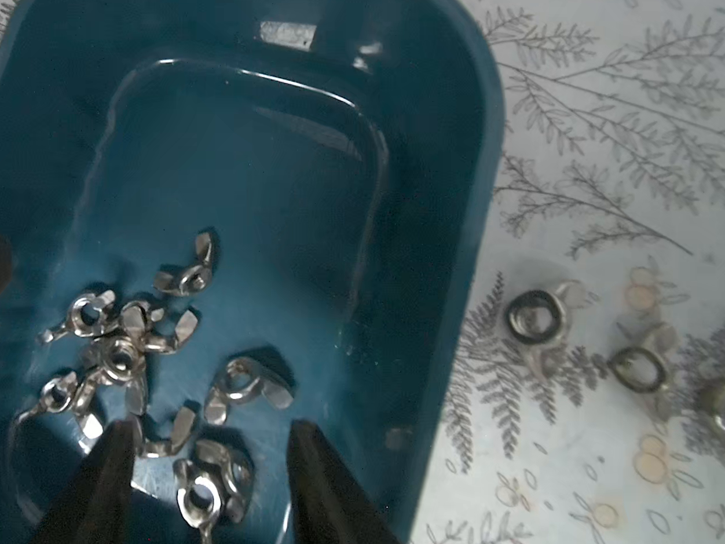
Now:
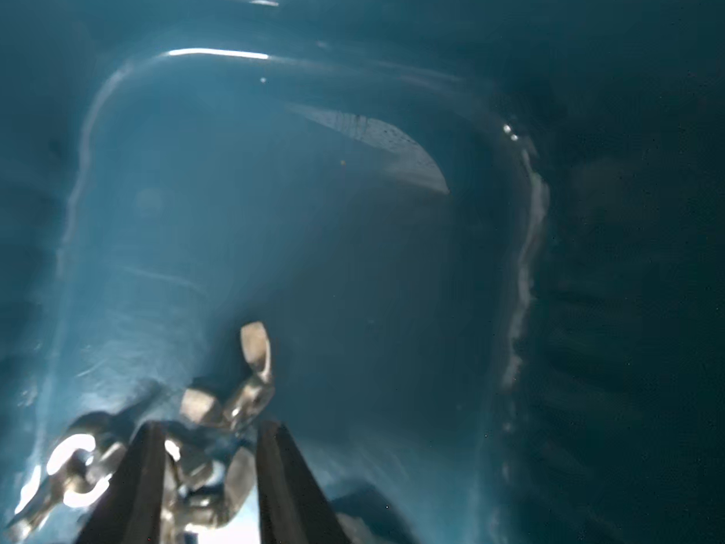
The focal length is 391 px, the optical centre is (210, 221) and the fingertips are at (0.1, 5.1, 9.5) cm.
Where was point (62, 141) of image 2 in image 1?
[98, 109]
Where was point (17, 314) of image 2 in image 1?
[57, 212]
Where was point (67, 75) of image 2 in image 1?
[105, 68]
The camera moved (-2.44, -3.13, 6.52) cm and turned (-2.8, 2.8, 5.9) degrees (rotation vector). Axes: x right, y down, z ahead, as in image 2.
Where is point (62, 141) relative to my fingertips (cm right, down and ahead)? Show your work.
Match in image 1: (98, 109)
Lens distortion: small, but non-square pixels can throw off triangulation
Depth by eye ≈ 11.9 cm
Right of the camera = (x - centre x) · depth / focal length = (62 - 210) · 11.9 / 391 = -4.5 cm
Down from the camera = (y - centre y) · depth / focal length = (141 - 221) · 11.9 / 391 = -2.4 cm
From the fingertips = (right, down, depth) - fingertips = (-4.5, -2.4, 11.9) - (0.1, 5.1, 9.5) = (-4.6, -7.5, 2.4) cm
Between the fingers? no
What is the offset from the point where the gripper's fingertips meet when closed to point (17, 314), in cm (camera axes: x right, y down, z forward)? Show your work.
Match in image 1: (57, 212)
Lens distortion: small, but non-square pixels can throw off triangulation
Depth by eye ≈ 11.3 cm
Right of the camera ≈ -5.6 cm
Down from the camera ≈ 2.5 cm
From the fingertips = (right, down, depth) - fingertips = (-5.6, 2.5, 11.3) - (0.1, 5.1, 9.5) = (-5.7, -2.6, 1.8) cm
Between the fingers? no
